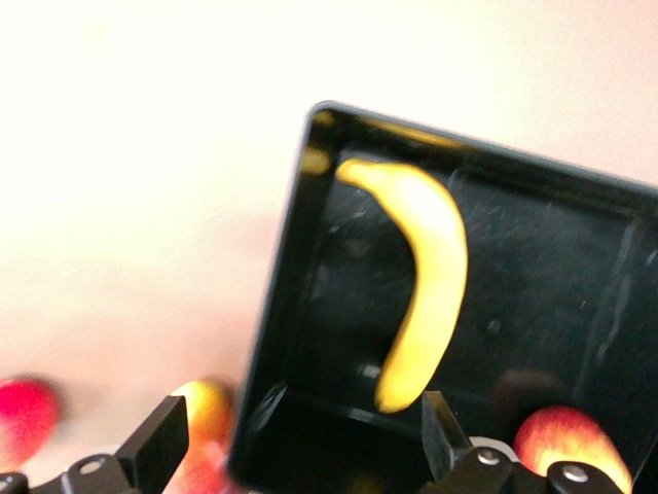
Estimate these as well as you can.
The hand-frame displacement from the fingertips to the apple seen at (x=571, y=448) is 173 millimetres to the right, 81 millimetres down and 99 millimetres forward.
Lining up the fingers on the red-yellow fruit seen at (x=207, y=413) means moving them 90 millimetres to the left and 80 millimetres down.
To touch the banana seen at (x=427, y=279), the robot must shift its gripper 76 millimetres to the right, 33 millimetres up and 114 millimetres forward.
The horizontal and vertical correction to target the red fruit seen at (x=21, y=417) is 254 millimetres to the left and 93 millimetres down.
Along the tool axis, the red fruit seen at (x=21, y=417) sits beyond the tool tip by 163 millimetres.
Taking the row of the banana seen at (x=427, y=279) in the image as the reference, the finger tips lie below it.
